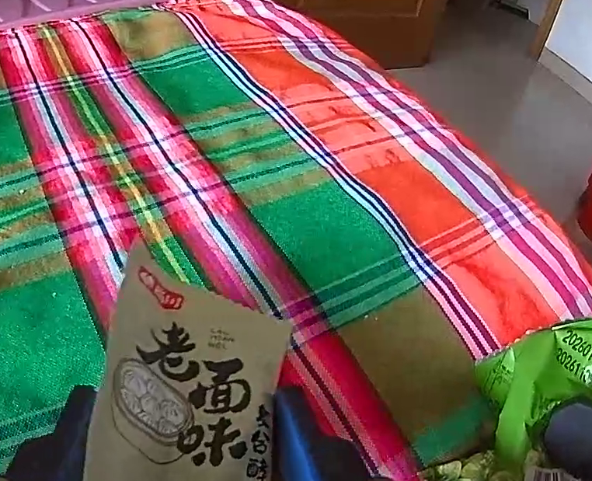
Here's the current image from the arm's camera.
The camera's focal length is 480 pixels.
viewer distance to the plaid tablecloth seen at (6,176) (cm):
15.7
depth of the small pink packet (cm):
not in frame
